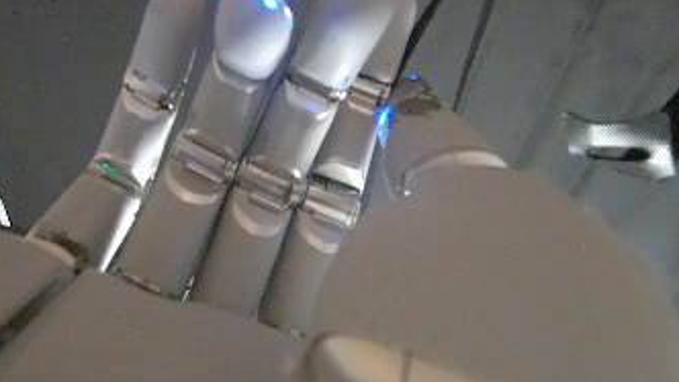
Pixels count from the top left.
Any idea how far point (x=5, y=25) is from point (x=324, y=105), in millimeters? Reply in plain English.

Point (x=5, y=25) and point (x=324, y=105) are 650 millimeters apart.

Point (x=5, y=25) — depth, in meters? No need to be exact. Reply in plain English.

The distance between the lens and point (x=5, y=25) is 0.55 meters.

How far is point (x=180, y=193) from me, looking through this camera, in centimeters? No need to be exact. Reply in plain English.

The z-distance from the camera to point (x=180, y=193) is 11 centimeters.

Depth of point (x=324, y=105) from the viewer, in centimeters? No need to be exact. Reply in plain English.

From the lens, point (x=324, y=105) is about 12 centimeters away.

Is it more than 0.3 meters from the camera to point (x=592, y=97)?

yep

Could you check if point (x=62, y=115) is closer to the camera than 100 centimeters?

yep

